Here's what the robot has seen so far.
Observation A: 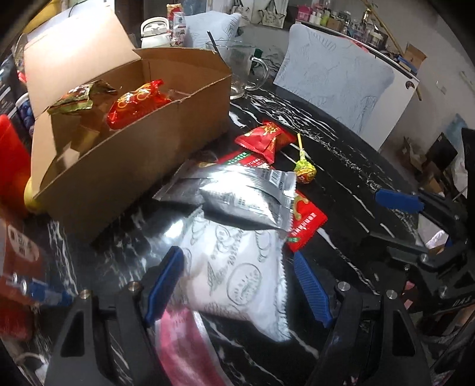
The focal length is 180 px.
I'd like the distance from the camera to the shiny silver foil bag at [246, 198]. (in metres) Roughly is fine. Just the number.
0.14
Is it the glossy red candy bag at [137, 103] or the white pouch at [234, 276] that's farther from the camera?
glossy red candy bag
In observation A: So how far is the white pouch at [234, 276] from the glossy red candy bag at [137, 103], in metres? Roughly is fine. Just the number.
0.23
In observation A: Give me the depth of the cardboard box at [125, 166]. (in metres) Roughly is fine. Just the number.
0.13
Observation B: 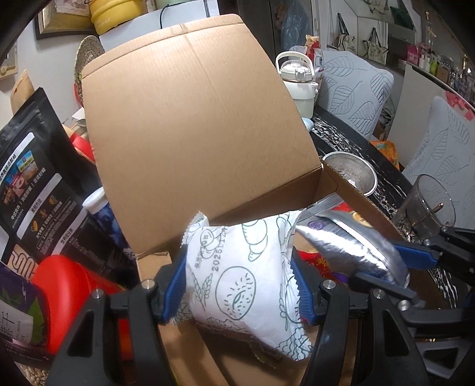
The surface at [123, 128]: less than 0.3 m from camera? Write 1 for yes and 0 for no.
1
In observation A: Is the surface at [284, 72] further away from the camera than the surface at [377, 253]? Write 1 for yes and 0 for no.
1
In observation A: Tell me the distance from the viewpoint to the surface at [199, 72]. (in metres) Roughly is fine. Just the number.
0.19
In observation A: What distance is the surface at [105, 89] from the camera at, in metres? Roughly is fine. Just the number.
0.17
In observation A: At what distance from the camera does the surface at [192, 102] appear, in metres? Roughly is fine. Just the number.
0.15
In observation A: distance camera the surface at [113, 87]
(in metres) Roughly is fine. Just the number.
0.23
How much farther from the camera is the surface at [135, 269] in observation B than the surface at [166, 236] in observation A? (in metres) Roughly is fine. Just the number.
0.05
